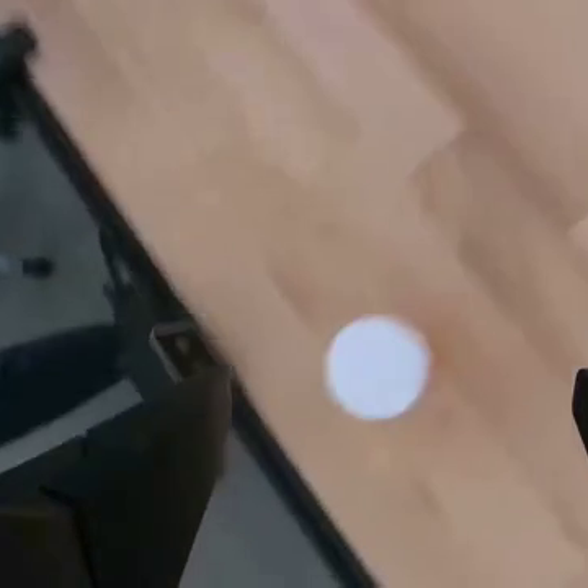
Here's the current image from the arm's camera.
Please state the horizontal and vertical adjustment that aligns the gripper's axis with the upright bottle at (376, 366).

0.003 m left, 0.054 m down

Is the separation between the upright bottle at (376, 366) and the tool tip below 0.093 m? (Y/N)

N

